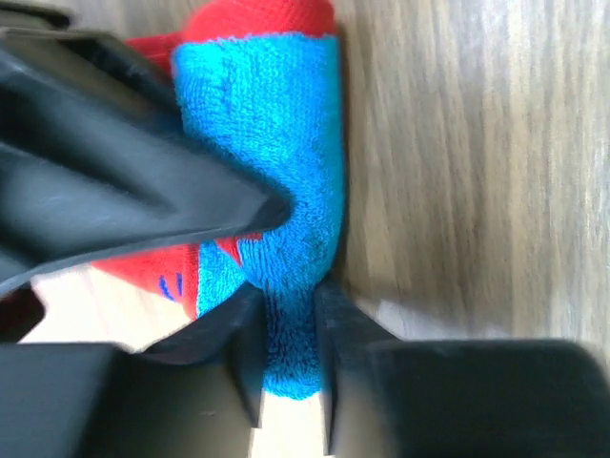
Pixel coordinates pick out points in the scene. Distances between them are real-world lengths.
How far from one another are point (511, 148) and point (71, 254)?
5.04 inches

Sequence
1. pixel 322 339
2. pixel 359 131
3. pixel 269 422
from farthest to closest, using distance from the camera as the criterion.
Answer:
pixel 269 422 > pixel 359 131 > pixel 322 339

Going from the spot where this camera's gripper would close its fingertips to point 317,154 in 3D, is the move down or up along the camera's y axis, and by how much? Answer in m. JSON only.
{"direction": "up", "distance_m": 0.041}

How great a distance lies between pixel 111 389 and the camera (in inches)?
1.30

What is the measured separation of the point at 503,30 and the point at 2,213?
0.142m

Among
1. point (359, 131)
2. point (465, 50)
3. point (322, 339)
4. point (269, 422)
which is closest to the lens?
point (322, 339)

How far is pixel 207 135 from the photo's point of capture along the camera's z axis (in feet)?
0.363

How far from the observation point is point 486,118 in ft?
0.338

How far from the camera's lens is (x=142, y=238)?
107 mm

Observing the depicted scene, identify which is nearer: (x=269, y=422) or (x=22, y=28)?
(x=22, y=28)

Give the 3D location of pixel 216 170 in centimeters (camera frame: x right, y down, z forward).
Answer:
(-2.5, -1.7, 10.1)

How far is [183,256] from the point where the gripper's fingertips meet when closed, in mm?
56

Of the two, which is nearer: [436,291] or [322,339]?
[322,339]

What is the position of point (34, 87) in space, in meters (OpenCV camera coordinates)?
(-0.065, -0.035, 0.088)

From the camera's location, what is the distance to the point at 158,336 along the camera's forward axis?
9.95 inches

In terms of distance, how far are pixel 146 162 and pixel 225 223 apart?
0.026m

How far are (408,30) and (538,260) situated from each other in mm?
77

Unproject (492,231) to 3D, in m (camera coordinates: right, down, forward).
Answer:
(0.056, -0.001, 0.113)

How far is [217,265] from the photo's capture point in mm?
128

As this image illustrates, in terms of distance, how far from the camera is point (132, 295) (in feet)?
0.827

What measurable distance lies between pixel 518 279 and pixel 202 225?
96 millimetres

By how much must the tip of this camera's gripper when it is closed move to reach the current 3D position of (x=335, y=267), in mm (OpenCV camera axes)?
(17, -3, 0)

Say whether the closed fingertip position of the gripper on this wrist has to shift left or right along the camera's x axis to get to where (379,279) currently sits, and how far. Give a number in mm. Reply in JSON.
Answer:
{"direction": "right", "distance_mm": 33}

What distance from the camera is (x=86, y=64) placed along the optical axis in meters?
0.115

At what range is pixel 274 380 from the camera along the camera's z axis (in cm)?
12.6

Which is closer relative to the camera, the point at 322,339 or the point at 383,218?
the point at 322,339
